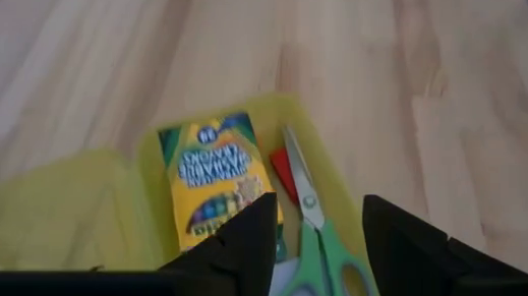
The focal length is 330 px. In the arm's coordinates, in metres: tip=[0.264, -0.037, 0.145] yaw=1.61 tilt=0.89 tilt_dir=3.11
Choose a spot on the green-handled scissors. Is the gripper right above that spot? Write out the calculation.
Green-handled scissors: at (318, 259)
Spot straight below the gripper: (291, 288)
Gap right in the image ≈ 0.020 m
Gap up in the image ≈ 0.020 m
Image right, in the arm's axes = (cos(yaw), sin(yaw)) = (cos(1.61), sin(1.61)) = (-0.039, 0.999)
Image up, in the arm's axes = (-sin(yaw), cos(yaw)) = (-0.999, -0.039)
Move = gap right × image right + gap up × image up = 0.020 × (-0.039, 0.999) + 0.020 × (-0.999, -0.039) = (-0.021, 0.019) m
Target = tip + move = (0.264, -0.037) + (-0.021, 0.019) = (0.243, -0.018) m
Length of the move = √((-0.021)² + 0.019²) = 0.028 m
Lined up (within 0.02 m)? 0.028 ≥ 0.02, so no
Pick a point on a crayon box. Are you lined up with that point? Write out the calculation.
Crayon box: at (210, 177)
Spot straight below the gripper: (291, 288)
Gap right in the image ≈ -0.062 m
Gap up in the image ≈ 0.071 m
Image right, in the arm's axes = (cos(yaw), sin(yaw)) = (cos(1.61), sin(1.61)) = (-0.039, 0.999)
Image up, in the arm's axes = (-sin(yaw), cos(yaw)) = (-0.999, -0.039)
Move = gap right × image right + gap up × image up = -0.062 × (-0.039, 0.999) + 0.071 × (-0.999, -0.039) = (-0.069, -0.065) m
Target = tip + move = (0.264, -0.037) + (-0.069, -0.065) = (0.195, -0.102) m
Length of the move = √((-0.069)² + (-0.065)²) = 0.095 m
Lined up (within 0.02 m)? 0.095 ≥ 0.02, so no
